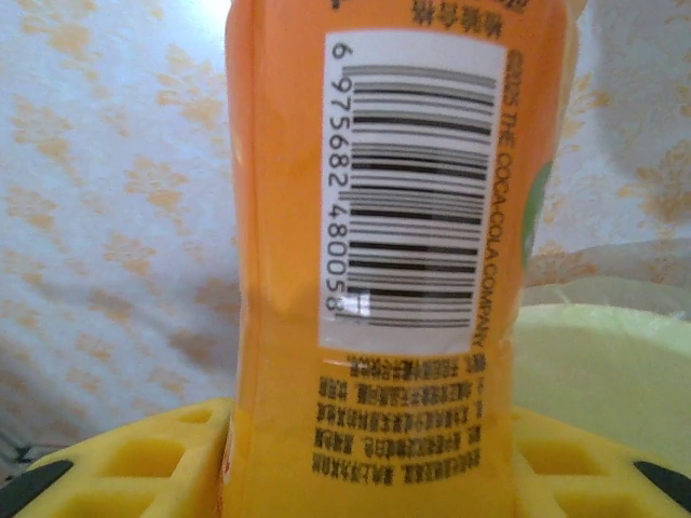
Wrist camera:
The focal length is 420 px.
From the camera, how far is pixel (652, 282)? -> roughly 11.8 in
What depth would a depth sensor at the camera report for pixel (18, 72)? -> roughly 11.7 in
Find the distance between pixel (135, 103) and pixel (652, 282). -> roughly 15.3 in
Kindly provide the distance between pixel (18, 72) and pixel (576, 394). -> roughly 17.9 in
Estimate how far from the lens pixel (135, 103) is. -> roughly 11.5 in
